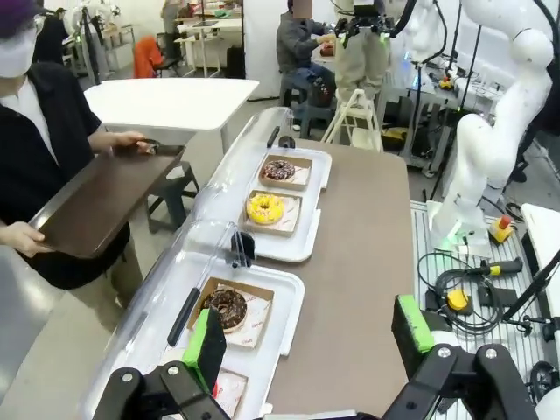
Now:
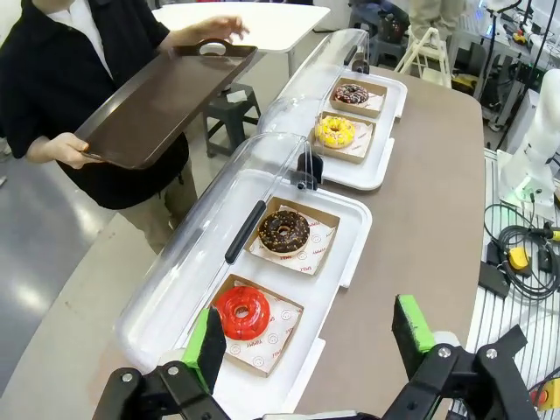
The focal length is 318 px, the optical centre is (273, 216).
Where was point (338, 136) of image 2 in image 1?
[267, 212]
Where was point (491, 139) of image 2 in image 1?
[426, 186]
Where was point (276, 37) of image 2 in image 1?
[209, 115]
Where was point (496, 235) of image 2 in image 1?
[433, 283]
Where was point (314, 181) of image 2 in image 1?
[247, 259]
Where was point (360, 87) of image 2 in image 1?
[286, 163]
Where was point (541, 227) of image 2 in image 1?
[478, 265]
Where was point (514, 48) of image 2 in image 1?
[440, 95]
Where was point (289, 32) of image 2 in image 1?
[220, 109]
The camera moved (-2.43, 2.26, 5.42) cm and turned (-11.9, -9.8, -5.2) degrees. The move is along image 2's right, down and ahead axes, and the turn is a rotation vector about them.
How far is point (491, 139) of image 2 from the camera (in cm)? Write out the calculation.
In image 1: (426, 186)
Lens distortion: too large to triangulate
Depth ≈ 231.4 cm
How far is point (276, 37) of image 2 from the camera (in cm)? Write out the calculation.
In image 1: (209, 115)
Lens distortion: too large to triangulate
Depth ≈ 124.6 cm
